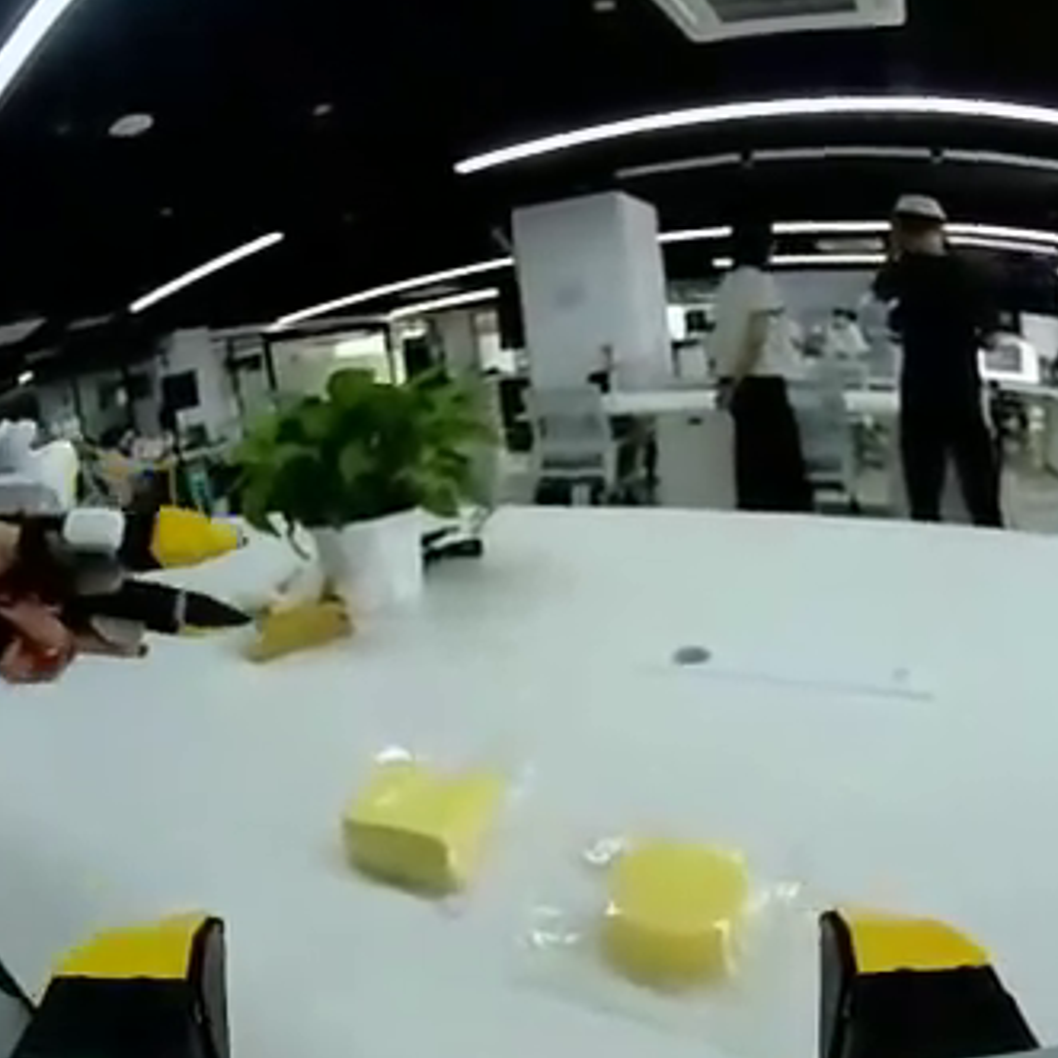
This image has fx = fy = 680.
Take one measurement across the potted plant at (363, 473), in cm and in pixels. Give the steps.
True size ≈ 28.4 cm
Endpoints: (311, 536), (447, 374)
Apparent size = √((447 − 311)² + (536 − 374)²) = 212 px
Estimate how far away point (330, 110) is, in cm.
286.7
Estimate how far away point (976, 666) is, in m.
0.558
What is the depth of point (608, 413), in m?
3.504
